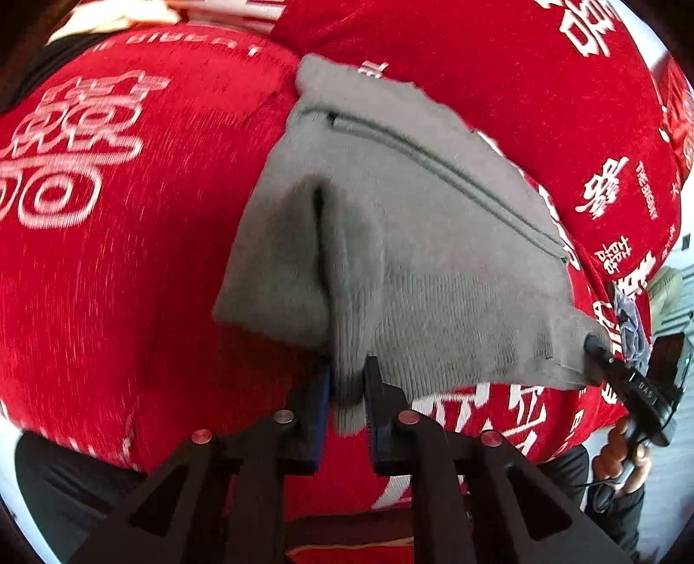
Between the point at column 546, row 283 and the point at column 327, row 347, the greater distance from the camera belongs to the point at column 546, row 283.
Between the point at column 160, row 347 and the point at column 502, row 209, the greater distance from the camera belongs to the point at column 502, row 209.
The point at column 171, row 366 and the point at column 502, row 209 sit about 31.0 centimetres from each other.
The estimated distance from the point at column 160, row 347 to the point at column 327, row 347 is 9.0 centimetres.
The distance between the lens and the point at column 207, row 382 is 12.0 centimetres.
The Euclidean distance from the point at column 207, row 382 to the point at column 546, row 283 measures 33.6 centimetres.
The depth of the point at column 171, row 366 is 11.4 centimetres.
